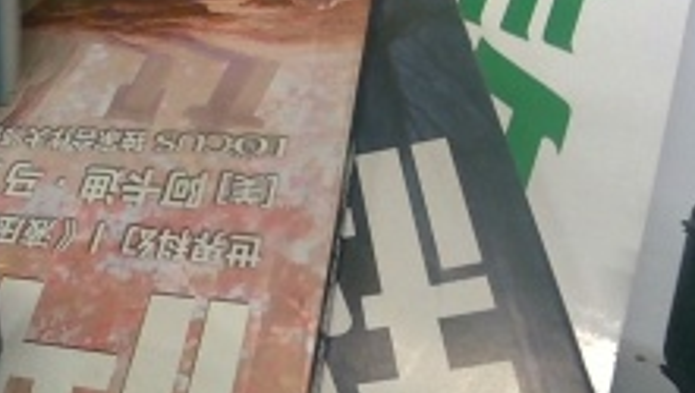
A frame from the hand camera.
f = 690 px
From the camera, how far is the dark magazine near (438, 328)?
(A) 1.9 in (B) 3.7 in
(B)
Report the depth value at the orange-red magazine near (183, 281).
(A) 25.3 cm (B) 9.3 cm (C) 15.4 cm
(B)
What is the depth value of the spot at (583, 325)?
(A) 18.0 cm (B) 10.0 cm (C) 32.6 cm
(B)
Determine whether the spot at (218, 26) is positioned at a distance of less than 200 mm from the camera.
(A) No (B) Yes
(B)
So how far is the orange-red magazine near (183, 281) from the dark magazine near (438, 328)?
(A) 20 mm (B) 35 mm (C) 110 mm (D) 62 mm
(B)
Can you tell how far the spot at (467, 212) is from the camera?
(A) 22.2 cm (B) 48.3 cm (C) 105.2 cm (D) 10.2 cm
(D)
